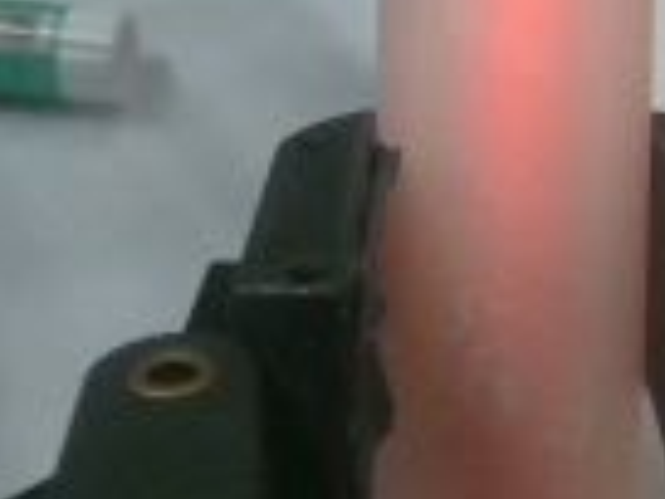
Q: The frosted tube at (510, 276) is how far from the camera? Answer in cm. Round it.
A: It's 9 centimetres away.
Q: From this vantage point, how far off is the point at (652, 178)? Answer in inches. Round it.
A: Roughly 3 inches.
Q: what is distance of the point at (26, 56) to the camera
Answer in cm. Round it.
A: The point at (26, 56) sits about 27 centimetres away.
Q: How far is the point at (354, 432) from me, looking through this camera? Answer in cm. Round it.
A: About 8 centimetres.
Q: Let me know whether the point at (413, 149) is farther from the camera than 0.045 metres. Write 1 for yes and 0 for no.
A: 1
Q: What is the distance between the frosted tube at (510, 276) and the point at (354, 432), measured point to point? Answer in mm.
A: Just about 19 millimetres.
